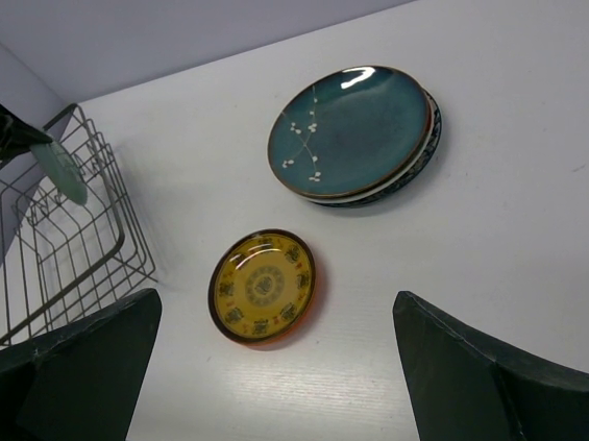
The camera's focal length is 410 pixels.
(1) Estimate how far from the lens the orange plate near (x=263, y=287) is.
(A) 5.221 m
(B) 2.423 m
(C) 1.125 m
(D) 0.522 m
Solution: D
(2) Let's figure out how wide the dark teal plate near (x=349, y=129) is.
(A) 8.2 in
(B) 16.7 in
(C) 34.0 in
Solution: A
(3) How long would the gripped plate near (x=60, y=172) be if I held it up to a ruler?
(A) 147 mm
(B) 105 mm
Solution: B
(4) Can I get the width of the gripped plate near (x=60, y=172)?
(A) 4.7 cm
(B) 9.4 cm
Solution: A
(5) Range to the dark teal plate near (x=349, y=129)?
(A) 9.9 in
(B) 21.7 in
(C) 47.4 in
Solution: B
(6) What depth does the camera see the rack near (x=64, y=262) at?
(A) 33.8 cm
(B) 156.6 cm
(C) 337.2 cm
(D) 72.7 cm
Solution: D
